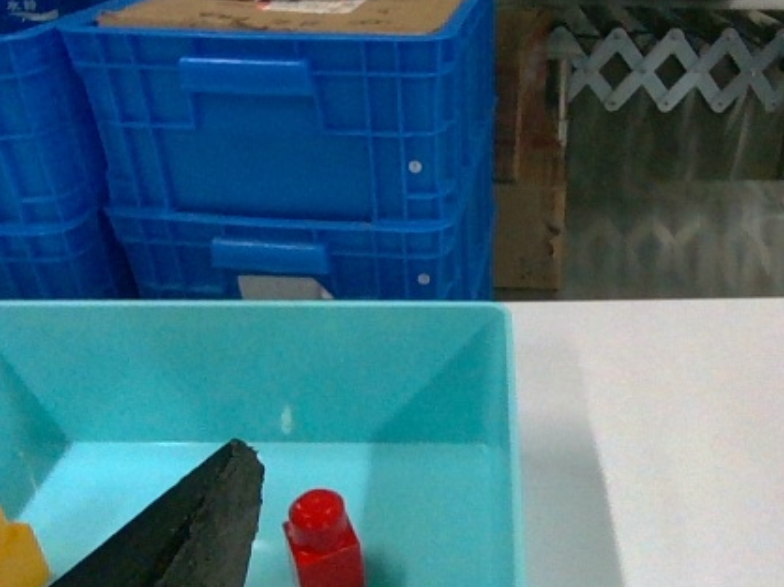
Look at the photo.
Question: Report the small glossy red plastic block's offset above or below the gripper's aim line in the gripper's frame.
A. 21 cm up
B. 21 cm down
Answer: B.

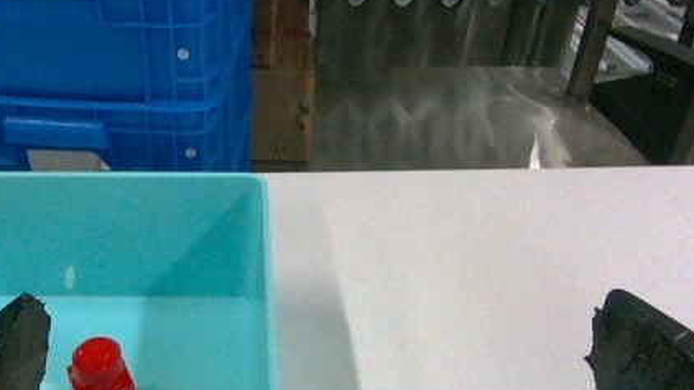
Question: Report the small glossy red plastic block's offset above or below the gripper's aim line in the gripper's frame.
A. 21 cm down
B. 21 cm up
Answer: A.

